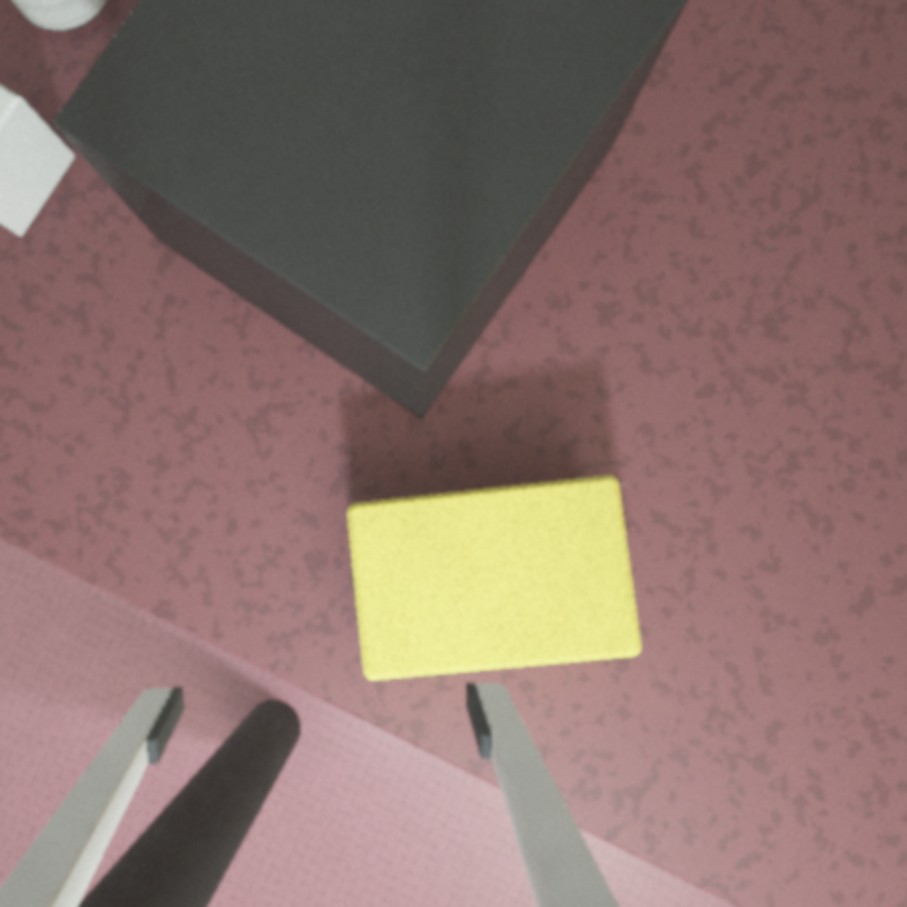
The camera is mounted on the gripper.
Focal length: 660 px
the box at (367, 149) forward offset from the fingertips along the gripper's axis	9.2 centimetres
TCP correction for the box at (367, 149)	Right: 1.1 centimetres, then up: 14.6 centimetres
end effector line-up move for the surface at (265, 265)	Left: 2.3 centimetres, then up: 10.8 centimetres
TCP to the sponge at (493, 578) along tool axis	10.7 centimetres
